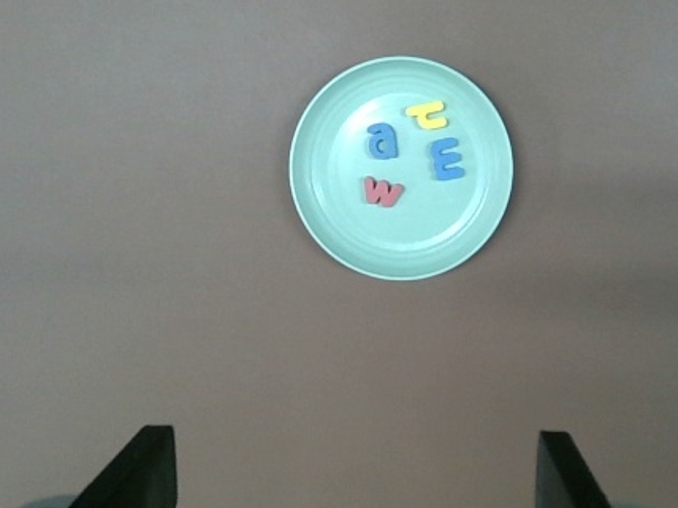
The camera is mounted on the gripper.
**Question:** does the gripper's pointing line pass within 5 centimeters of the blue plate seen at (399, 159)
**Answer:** no

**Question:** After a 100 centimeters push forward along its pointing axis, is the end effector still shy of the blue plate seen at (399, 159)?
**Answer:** no

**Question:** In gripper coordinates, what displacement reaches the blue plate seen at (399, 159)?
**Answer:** right 1.3 centimeters, up 9.2 centimeters and forward 41.1 centimeters

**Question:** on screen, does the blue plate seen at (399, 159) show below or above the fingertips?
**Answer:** above

